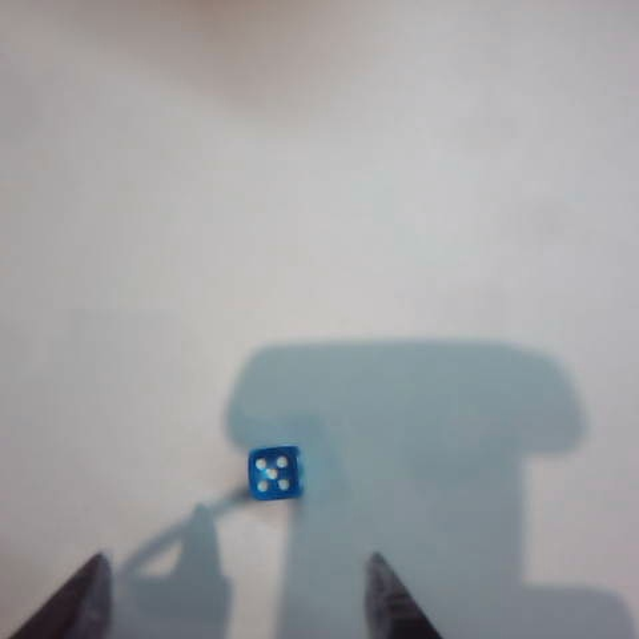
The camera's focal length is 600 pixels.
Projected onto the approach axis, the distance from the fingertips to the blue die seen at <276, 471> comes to 3.6 cm.
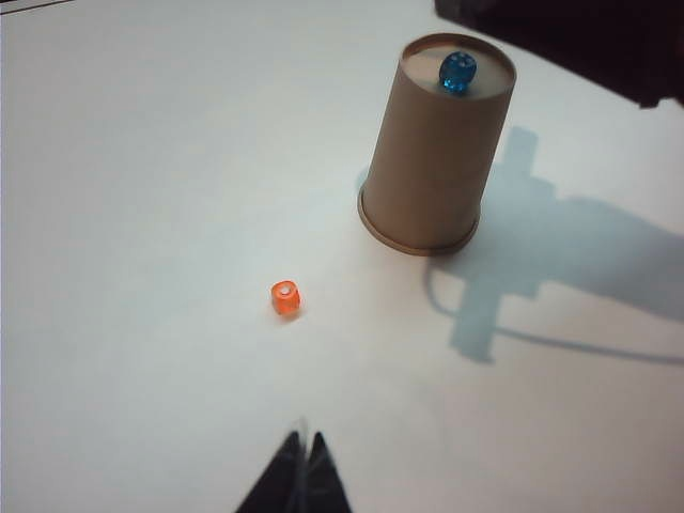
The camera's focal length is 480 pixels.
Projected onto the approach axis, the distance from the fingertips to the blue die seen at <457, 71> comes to 15.3 cm.
